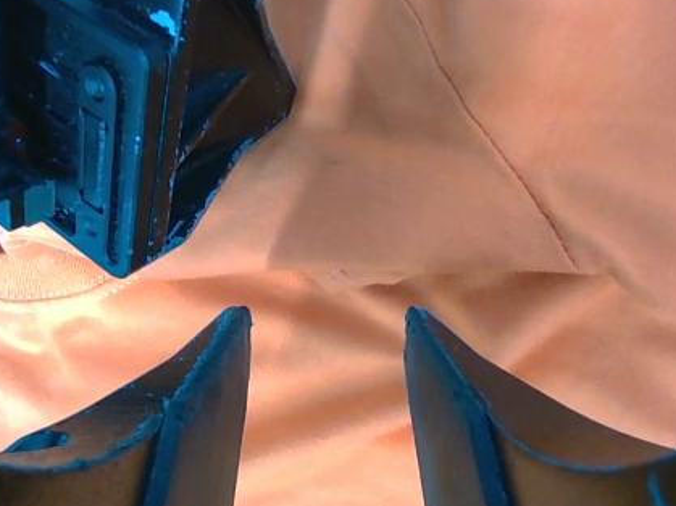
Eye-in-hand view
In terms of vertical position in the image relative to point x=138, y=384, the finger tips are further up.
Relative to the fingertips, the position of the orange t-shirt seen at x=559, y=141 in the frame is higher.
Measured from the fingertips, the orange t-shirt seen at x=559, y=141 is 8 centimetres away.
